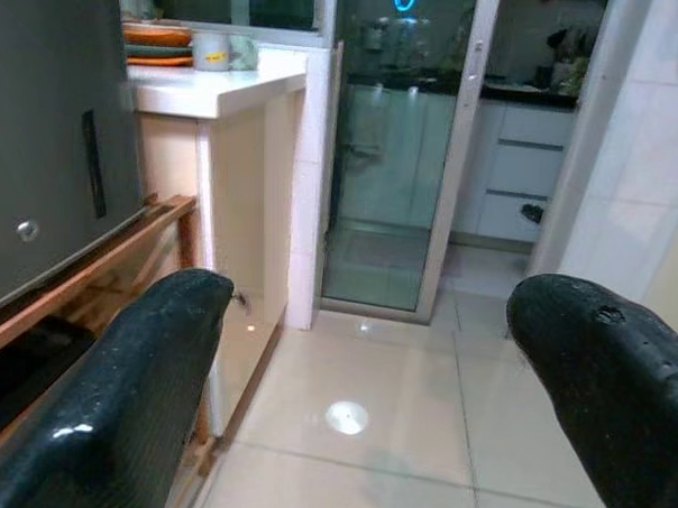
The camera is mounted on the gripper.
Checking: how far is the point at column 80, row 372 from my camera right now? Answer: Around 6.4 centimetres.
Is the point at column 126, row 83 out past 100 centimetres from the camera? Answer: No.
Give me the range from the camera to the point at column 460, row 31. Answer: Around 113.4 centimetres.
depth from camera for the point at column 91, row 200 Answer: Around 49.0 centimetres.
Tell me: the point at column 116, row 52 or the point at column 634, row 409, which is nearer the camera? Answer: The point at column 634, row 409.
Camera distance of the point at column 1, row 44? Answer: Around 35.8 centimetres.
